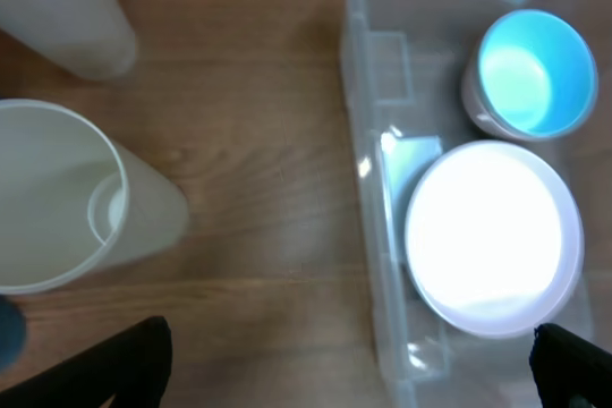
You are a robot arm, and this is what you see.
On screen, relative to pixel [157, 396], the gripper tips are higher.
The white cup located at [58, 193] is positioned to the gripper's left.
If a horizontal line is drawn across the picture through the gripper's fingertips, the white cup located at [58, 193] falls above it.
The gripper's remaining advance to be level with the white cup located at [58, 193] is 160mm.
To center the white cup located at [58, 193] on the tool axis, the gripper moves 205mm left and 32mm down.
